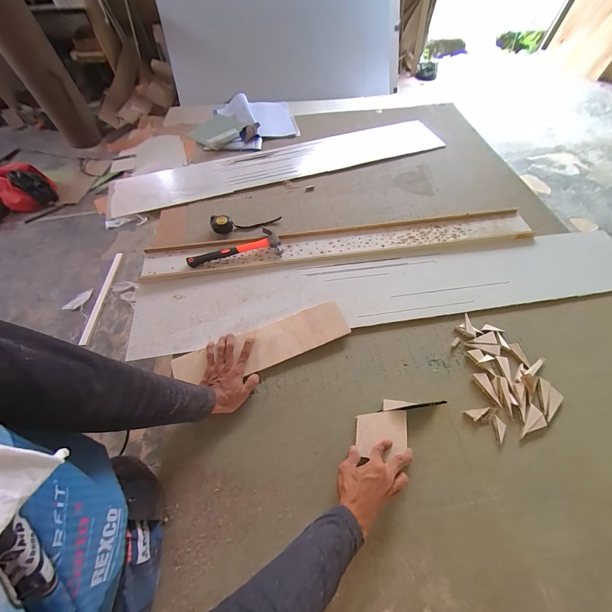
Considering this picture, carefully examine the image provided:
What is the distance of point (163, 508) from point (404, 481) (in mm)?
434

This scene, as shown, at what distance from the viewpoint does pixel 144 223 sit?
1.945 meters

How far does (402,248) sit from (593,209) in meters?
2.061

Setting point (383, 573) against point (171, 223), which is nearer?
point (383, 573)

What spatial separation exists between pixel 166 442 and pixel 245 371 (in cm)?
20.9

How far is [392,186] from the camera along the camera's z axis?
0.896 metres

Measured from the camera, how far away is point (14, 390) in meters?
0.238

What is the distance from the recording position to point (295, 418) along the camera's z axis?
0.545 m

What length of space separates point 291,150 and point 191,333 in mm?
804

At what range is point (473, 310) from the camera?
66.6cm

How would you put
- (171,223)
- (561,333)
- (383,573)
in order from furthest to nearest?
(171,223) → (561,333) → (383,573)

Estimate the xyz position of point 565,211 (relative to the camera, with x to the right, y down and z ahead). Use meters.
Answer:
(1.808, -0.659, 1.800)

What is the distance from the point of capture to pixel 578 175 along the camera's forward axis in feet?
6.332

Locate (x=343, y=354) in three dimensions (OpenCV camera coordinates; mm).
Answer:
(91, 117, 622)

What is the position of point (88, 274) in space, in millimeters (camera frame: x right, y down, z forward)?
(-1416, -204, 1681)

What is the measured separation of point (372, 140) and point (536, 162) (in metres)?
1.920

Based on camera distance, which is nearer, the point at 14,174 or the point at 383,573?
the point at 383,573

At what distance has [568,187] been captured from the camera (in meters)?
1.869

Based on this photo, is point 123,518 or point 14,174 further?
point 14,174

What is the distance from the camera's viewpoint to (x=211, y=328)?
64.4cm

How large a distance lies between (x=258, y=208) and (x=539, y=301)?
84.2 centimetres

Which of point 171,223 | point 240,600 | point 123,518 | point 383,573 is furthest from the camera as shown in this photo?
point 171,223

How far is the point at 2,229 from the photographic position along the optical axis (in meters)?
1.817
